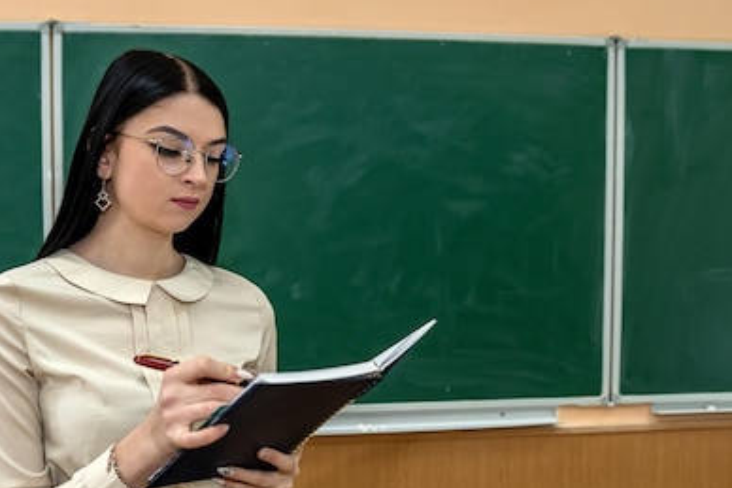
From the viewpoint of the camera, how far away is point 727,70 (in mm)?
2468

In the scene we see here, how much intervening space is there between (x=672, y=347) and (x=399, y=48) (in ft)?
4.19

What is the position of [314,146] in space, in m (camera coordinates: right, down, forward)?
(-0.16, -0.29, 2.19)

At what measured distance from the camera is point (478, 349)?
7.60 ft

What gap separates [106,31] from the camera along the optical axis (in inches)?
81.0

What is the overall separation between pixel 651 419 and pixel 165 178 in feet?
6.37

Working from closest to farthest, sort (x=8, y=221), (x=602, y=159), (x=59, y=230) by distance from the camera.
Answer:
(x=59, y=230)
(x=8, y=221)
(x=602, y=159)

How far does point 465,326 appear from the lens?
2.30m

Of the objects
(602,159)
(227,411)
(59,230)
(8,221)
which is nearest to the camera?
(227,411)

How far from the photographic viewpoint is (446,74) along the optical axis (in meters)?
2.28

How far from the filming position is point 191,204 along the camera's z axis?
3.69 ft

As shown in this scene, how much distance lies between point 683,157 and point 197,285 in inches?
71.0

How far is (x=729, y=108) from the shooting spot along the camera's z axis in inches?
97.1

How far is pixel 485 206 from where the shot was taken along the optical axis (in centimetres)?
231

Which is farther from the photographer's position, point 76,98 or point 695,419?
point 695,419

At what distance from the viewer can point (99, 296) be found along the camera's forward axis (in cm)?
108

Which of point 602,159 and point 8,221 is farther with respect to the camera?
point 602,159

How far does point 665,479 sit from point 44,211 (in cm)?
208

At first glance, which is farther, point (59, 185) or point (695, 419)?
point (695, 419)

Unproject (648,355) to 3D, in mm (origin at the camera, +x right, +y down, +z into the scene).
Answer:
(886, 355, 2423)

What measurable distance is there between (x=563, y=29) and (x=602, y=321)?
92 centimetres

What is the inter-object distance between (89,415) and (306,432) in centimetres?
31

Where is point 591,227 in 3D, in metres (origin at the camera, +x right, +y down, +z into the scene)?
(0.69, -0.05, 2.38)
